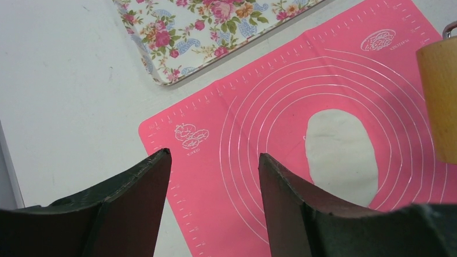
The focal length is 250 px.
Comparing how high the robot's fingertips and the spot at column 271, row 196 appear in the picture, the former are higher.
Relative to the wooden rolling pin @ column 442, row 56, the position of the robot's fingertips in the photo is lower.
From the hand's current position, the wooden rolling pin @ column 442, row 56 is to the right.
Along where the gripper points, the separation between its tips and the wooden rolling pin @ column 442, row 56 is 2.9 inches.
